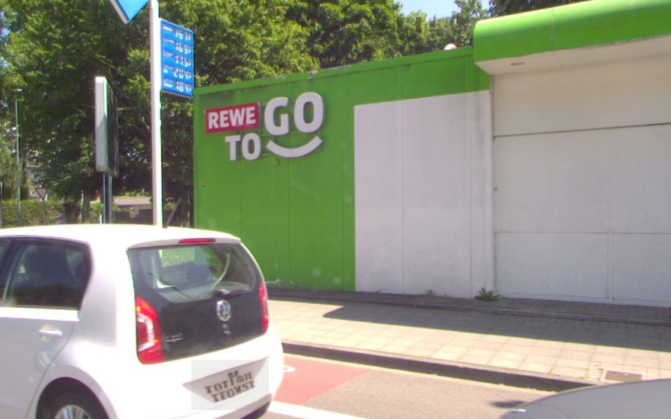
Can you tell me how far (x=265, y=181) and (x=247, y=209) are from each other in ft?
2.14

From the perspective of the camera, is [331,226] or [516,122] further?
[331,226]

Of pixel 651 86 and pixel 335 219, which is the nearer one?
pixel 651 86

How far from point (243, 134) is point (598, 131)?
6.06m

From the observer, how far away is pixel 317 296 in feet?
31.9

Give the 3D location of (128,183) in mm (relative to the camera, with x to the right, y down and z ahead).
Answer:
(-10008, -1205, 27505)

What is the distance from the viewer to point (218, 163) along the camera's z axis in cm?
1137

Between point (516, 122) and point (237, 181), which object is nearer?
point (516, 122)

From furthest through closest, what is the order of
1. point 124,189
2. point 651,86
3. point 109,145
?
point 124,189 → point 109,145 → point 651,86

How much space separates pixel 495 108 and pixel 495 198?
4.36 ft

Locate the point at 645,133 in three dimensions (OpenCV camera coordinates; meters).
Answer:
(4.20, -1.00, 8.24)

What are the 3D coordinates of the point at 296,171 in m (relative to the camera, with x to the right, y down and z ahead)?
(-0.72, -0.66, 10.56)

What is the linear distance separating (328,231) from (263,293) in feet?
20.2

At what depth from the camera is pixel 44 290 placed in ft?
12.3

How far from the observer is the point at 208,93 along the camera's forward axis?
11480 mm

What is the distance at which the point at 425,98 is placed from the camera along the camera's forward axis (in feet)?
30.9

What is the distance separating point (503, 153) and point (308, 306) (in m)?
3.76

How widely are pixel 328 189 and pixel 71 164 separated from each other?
16633 millimetres

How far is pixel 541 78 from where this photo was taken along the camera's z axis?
8.81 metres

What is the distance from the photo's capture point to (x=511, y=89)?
900cm

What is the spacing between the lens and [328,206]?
33.6 ft

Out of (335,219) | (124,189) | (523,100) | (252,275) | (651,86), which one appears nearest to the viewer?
(252,275)

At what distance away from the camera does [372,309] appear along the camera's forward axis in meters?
8.83
